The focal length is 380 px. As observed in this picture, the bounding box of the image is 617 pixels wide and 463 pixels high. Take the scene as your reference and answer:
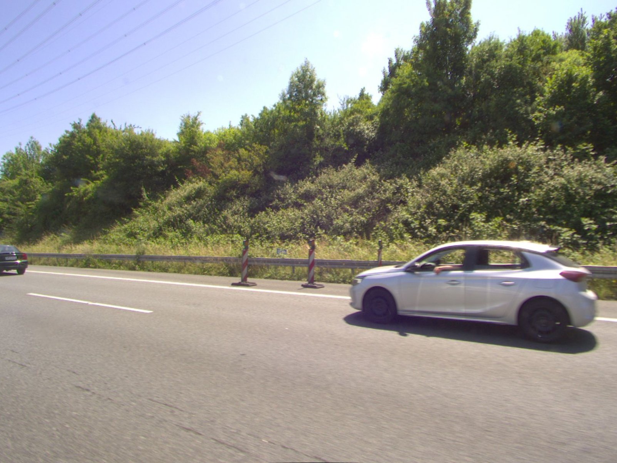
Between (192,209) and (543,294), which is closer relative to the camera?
(543,294)

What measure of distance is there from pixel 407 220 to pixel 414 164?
21.5ft

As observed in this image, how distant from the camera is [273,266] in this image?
1619cm

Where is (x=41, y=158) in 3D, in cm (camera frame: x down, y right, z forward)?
(-1018, -3872, 5575)

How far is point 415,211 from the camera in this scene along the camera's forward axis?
53.3ft

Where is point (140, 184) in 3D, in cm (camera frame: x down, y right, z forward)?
(-394, -1457, 3315)

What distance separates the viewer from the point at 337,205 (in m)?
20.9

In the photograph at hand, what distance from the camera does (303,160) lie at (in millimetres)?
25738

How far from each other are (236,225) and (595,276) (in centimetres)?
1887

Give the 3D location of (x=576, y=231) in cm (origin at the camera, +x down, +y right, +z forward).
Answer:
(-1, 928, 1293)

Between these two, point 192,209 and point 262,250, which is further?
point 192,209

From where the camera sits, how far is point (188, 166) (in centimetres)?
3487

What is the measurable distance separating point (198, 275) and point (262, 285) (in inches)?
204

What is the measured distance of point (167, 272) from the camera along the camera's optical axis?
1870 centimetres

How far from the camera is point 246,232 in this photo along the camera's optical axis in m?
21.8

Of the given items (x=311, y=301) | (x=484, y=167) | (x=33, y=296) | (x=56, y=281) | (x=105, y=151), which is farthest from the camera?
(x=105, y=151)

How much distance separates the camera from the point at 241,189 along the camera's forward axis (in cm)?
2626

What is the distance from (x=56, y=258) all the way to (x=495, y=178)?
2809 centimetres

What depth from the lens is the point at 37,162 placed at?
47285 millimetres

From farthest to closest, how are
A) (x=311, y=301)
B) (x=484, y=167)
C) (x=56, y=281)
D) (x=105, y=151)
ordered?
(x=105, y=151) → (x=484, y=167) → (x=56, y=281) → (x=311, y=301)

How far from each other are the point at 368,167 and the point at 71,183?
31.0 m

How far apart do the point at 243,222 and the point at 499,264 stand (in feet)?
56.8

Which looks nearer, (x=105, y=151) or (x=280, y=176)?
(x=280, y=176)
